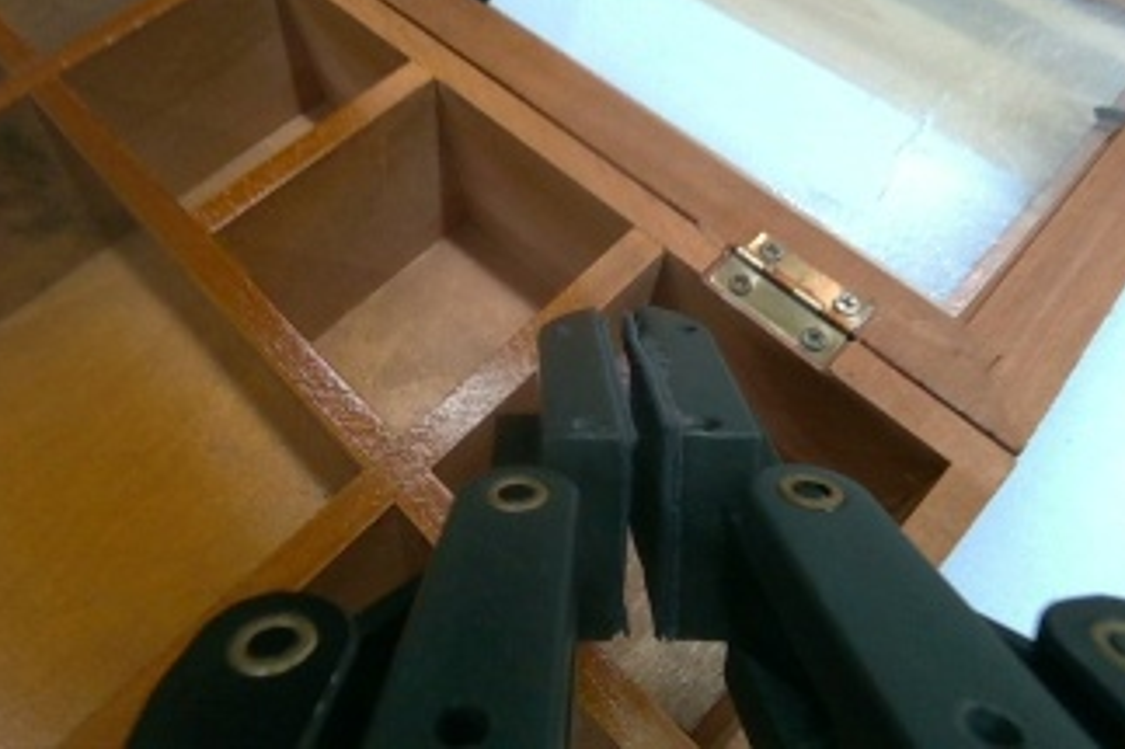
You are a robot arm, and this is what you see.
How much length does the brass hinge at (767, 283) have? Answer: 1.0 inches.
